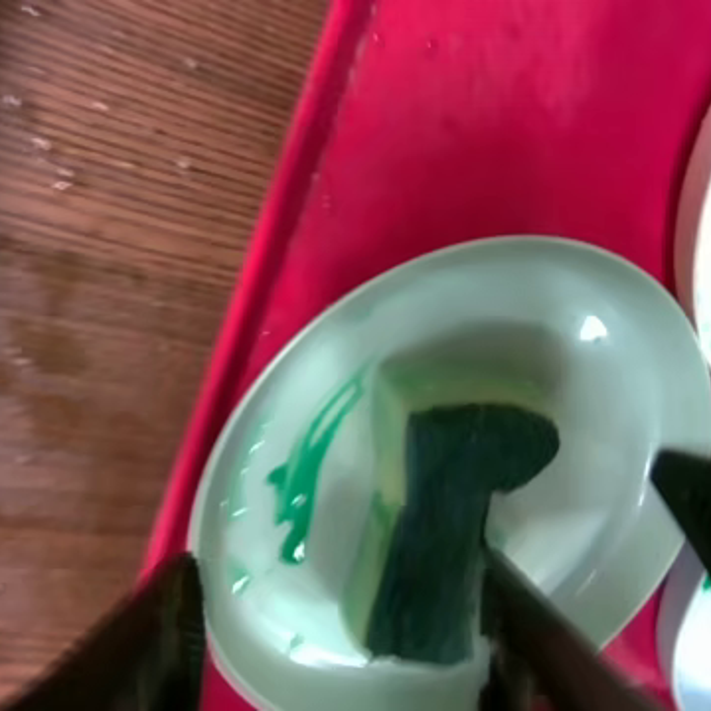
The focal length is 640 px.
<question>What lateral offset do the fingertips have to make up to be aligned with the red tray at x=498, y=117?</question>
<answer>4.6 cm to the right</answer>
<question>How far does the TCP still need to travel forward to reach the level of the red tray?</question>
<answer>12.3 cm</answer>
